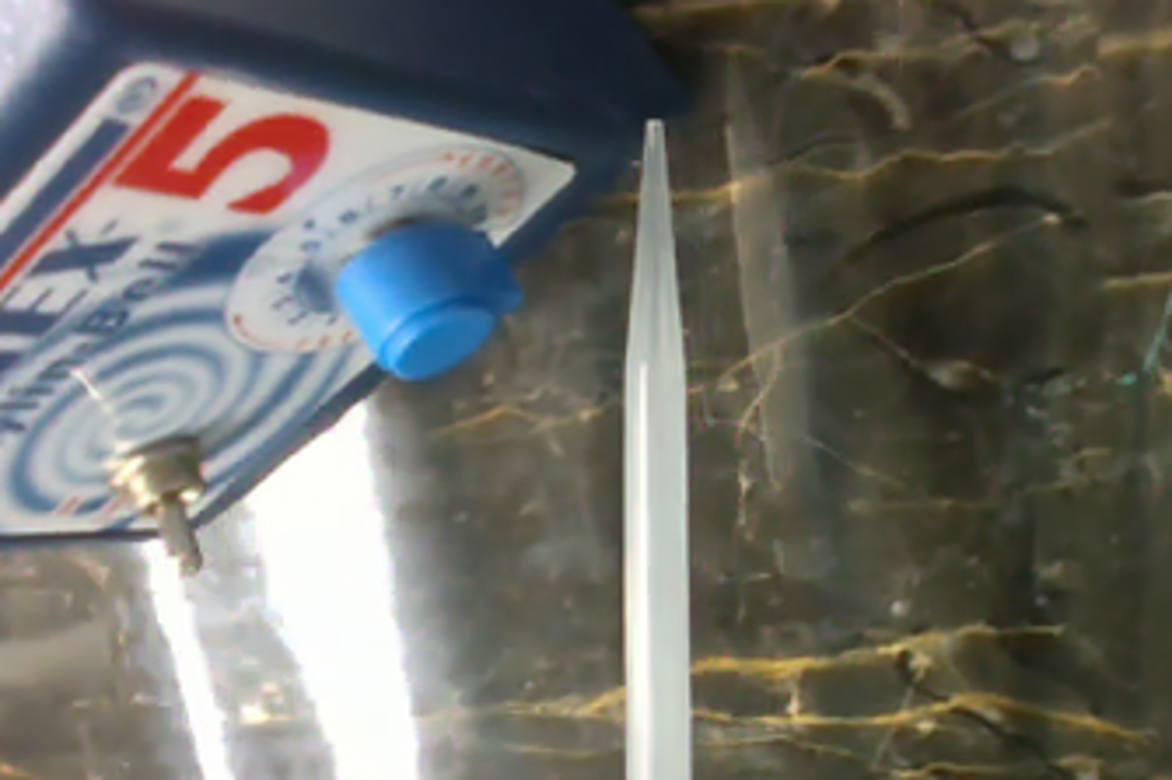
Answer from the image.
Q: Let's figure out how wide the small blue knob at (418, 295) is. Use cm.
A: approximately 2.5 centimeters
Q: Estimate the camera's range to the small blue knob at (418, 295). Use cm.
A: approximately 22.7 centimeters
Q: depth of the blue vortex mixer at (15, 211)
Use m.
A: approximately 0.183 meters
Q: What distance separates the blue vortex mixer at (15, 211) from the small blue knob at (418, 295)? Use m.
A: approximately 0.059 meters
